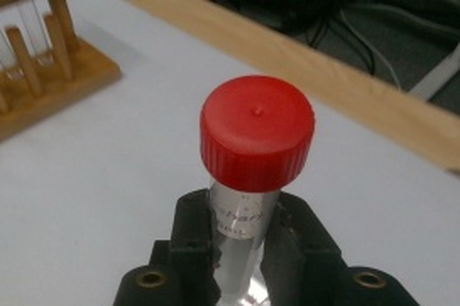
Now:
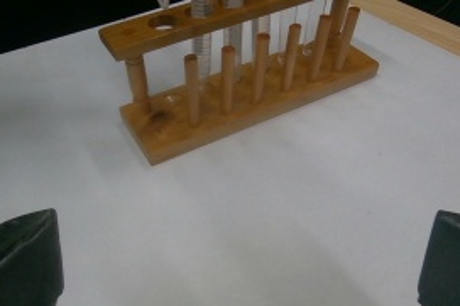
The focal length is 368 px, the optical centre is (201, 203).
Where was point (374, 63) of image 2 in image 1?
[113, 65]
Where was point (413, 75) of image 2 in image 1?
[161, 71]
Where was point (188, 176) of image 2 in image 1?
out of view
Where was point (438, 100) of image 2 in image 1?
[180, 97]
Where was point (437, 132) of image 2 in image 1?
[171, 134]
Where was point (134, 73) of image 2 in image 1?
out of view
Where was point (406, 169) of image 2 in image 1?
[130, 183]
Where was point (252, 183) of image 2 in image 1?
out of view
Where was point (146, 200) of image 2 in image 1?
out of view
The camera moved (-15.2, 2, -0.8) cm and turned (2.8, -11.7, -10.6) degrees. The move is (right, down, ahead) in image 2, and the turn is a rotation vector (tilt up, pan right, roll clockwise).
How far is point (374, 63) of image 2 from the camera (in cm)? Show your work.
In image 1: (113, 65)
Lens distortion: small
Without the rotation = (113, 65) rotated by (-2.8, 11.7, 10.6) degrees = (214, 81)
Shift in x = 214 − 374 = -160 px
Pixels from centre = 214 − 201 = 13 px
Depth = (focal length × move right − pixels from centre × move ahead) / shift = (368 × (-15.2) − 13 × (-0.8)) / (-160) = (-5593.6 − (-10.4)) / (-160) = -5583.2 / (-160) = 34.9 cm
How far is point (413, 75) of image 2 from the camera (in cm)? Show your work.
In image 1: (161, 71)
Lens distortion: small
Without the rotation = (161, 71) rotated by (-2.8, 11.7, 10.6) degrees = (259, 92)
Shift in x = 259 − 413 = -154 px
Pixels from centre = 259 − 201 = 58 px
Depth = (focal length × move right − pixels from centre × move ahead) / shift = (368 × (-15.2) − 58 × (-0.8)) / (-154) = (-5593.6 − (-46.4)) / (-154) = -5547.2 / (-154) = 36.0 cm
